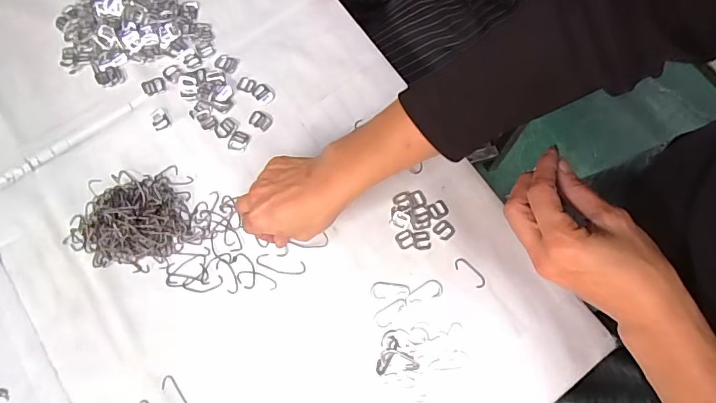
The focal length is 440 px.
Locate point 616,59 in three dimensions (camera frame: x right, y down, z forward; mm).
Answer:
(162, -89, 274)

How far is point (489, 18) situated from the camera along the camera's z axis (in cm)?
53.0

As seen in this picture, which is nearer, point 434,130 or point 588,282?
point 588,282

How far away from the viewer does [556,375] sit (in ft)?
1.325

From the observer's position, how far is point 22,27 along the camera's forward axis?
20.23 inches

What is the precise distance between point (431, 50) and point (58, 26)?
0.447 metres

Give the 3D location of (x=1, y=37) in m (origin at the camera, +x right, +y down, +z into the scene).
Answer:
(-0.417, -0.191, 0.511)

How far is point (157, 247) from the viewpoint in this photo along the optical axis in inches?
17.09

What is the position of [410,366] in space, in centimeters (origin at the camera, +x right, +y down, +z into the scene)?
(4.8, 15.3, 40.6)

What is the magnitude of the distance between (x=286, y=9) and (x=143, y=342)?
39.5 cm

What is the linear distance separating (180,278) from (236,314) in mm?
67

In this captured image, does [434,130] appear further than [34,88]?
No

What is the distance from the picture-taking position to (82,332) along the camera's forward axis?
0.422 meters

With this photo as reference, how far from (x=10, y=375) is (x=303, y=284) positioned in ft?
0.941

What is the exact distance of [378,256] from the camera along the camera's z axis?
17.29 inches

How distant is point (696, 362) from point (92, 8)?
64.3 centimetres

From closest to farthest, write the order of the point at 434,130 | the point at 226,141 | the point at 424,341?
the point at 434,130
the point at 424,341
the point at 226,141

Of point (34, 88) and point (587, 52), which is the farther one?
point (34, 88)

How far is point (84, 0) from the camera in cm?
50.6

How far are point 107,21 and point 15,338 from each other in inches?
13.42

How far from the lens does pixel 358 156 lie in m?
0.331

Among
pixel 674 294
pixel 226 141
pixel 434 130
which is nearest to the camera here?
pixel 674 294

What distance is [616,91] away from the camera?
0.296 m
